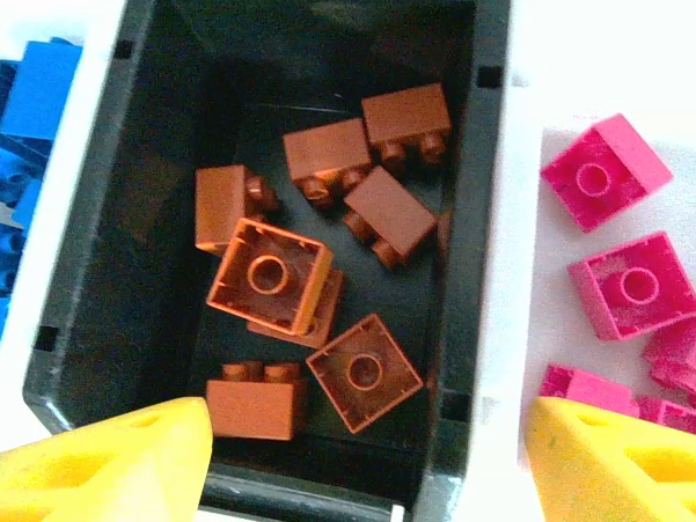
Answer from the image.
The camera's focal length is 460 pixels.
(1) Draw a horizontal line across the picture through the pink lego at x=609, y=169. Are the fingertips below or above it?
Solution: below
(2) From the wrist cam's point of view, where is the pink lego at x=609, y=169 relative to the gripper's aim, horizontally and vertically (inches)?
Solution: right 3.5 inches, up 1.0 inches
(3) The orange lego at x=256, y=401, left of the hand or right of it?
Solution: left
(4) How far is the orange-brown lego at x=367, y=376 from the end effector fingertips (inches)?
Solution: around 3.1 inches
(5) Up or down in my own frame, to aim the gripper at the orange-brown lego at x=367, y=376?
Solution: down
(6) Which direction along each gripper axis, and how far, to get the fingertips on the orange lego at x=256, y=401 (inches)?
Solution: left 1.5 inches, down 1.8 inches, forward 2.1 inches
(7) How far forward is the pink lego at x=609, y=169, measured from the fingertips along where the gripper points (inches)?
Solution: around 3.7 inches
